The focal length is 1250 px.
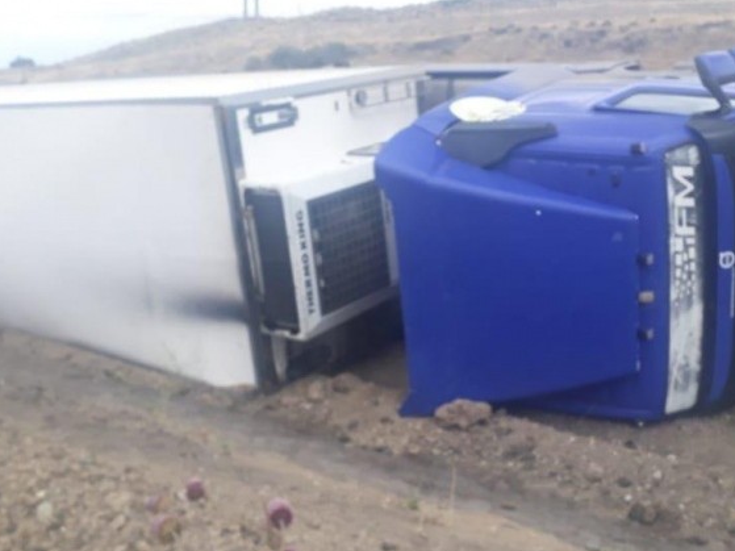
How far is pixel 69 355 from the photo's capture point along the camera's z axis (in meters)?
7.74

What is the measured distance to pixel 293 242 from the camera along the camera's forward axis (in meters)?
6.36

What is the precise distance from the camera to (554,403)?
19.9 feet

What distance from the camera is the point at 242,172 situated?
645cm

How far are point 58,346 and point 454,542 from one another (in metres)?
4.06

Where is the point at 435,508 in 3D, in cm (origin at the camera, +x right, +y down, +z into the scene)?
(28, 96, 515)

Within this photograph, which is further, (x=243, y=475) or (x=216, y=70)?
(x=216, y=70)

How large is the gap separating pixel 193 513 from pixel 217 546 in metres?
0.40

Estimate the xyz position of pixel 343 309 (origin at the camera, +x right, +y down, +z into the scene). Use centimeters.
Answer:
(-13, 18, 672)

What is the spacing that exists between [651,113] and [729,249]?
74cm

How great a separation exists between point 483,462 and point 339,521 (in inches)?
47.4

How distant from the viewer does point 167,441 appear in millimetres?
6065

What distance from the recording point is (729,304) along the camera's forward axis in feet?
18.4

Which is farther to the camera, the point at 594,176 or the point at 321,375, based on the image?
the point at 321,375

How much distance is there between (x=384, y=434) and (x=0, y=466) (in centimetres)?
194

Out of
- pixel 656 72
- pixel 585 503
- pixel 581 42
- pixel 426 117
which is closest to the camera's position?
pixel 585 503

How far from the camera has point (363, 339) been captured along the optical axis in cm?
736

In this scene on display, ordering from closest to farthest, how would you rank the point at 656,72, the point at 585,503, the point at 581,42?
the point at 585,503 < the point at 656,72 < the point at 581,42

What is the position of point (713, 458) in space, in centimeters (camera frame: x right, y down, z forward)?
(156, 82, 555)

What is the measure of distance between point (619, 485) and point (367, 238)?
211cm

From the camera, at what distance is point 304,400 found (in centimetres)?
675

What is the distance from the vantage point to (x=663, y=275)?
17.9 ft
